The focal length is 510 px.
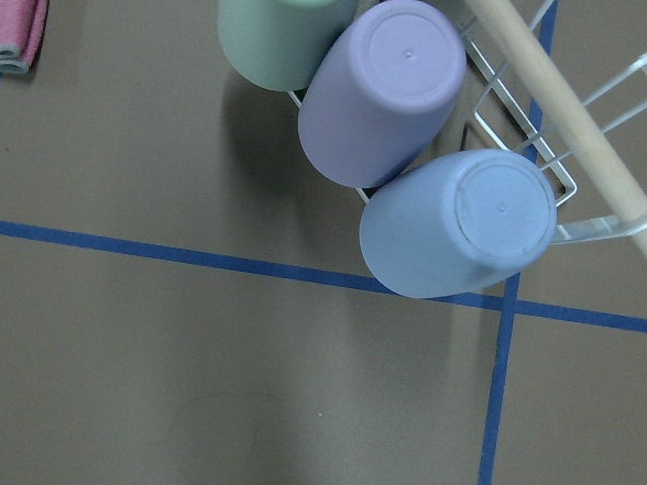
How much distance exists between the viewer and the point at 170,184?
0.370m

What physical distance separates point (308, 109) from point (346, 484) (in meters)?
0.265

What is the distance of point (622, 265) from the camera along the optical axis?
0.376m

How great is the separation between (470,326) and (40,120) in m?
0.347

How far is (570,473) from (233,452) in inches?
9.69

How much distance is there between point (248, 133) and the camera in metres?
0.371

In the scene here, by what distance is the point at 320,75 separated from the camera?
0.814ft

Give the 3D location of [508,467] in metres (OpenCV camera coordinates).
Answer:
(0.135, 0.165, 0.370)

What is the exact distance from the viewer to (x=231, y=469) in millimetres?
366

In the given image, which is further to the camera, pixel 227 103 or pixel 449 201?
pixel 227 103

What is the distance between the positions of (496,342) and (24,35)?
0.407 meters

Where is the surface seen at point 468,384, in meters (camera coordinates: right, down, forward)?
(0.106, 0.103, 0.370)

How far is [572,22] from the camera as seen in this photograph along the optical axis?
0.380 m

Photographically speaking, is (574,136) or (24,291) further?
(24,291)

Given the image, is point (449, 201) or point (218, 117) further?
point (218, 117)

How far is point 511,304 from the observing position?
0.374m

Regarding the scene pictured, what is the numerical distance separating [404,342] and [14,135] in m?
0.320

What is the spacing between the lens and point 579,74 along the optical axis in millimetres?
381

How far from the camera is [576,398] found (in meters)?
0.373

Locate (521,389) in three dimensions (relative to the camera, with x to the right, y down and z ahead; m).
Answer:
(0.145, 0.108, 0.372)

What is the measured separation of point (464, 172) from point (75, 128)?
29.0 cm
